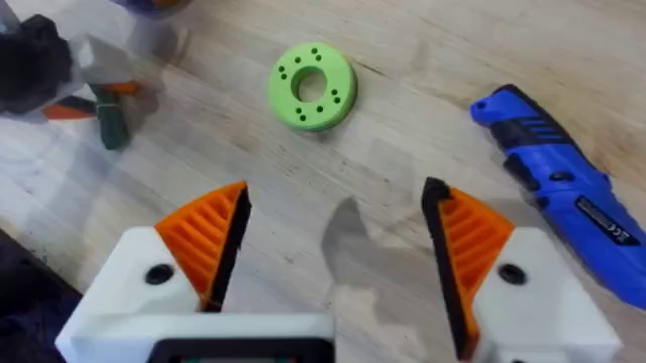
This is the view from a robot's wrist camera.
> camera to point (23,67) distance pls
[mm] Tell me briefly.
Roughly 309 mm.
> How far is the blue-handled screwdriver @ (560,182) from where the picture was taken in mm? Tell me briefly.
Approximately 286 mm.
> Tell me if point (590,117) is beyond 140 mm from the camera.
yes
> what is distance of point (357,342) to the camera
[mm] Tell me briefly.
Somewhere near 353 mm.
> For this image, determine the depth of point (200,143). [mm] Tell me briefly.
Close to 414 mm.
